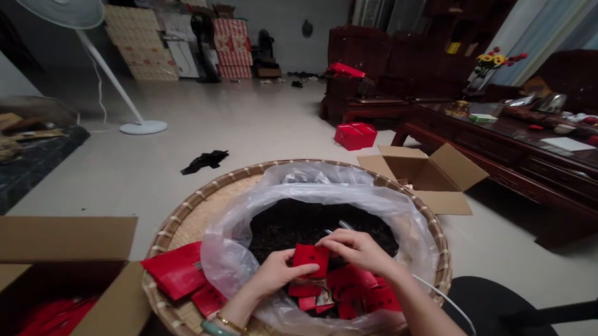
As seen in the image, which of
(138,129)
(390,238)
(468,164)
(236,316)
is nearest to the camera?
(236,316)

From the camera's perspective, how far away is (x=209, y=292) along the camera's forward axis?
0.40 m

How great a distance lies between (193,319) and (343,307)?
273 mm

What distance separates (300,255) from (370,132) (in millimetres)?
1736

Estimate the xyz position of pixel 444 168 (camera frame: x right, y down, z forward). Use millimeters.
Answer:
(780, 3, 1031)

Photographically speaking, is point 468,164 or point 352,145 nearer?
point 468,164

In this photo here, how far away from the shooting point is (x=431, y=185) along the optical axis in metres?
1.13

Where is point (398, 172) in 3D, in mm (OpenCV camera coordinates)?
(735, 44, 1458)

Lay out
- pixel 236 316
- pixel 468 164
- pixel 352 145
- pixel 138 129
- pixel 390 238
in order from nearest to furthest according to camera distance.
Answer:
pixel 236 316 < pixel 390 238 < pixel 468 164 < pixel 352 145 < pixel 138 129

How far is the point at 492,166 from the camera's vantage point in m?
1.15

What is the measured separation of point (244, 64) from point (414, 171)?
189.08 inches

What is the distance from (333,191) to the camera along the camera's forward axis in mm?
450

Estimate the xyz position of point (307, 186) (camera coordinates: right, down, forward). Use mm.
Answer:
(22, 57, 476)

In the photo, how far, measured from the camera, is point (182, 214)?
0.58 m

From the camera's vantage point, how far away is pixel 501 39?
233.5 cm

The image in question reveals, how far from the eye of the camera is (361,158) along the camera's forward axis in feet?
3.84

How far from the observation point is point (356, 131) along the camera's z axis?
5.880 feet

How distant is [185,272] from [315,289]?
262 millimetres

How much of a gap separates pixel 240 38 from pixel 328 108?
3.24 m

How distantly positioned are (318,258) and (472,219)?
4.313 ft

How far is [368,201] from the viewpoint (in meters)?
0.48

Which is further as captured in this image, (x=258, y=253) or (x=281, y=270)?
(x=258, y=253)

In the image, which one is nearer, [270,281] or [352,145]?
[270,281]
